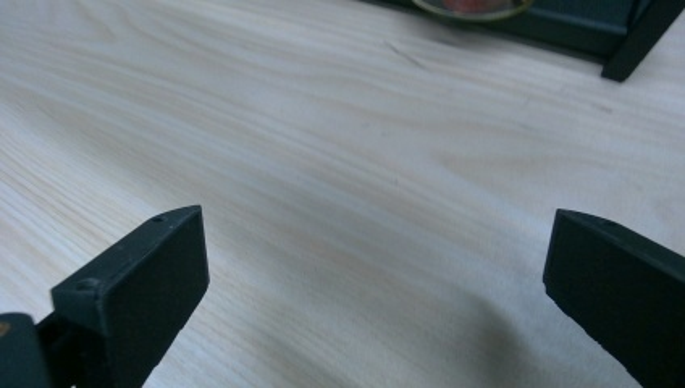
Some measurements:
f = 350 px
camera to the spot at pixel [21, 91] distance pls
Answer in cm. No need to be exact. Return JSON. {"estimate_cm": 19}
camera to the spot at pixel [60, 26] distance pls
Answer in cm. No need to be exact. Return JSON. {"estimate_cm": 22}
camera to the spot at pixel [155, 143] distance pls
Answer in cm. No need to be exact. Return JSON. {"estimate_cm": 16}
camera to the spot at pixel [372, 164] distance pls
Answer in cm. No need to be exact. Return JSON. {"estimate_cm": 14}
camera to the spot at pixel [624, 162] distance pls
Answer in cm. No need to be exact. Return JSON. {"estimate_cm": 13}
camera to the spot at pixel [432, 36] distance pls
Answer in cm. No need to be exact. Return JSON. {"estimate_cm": 18}
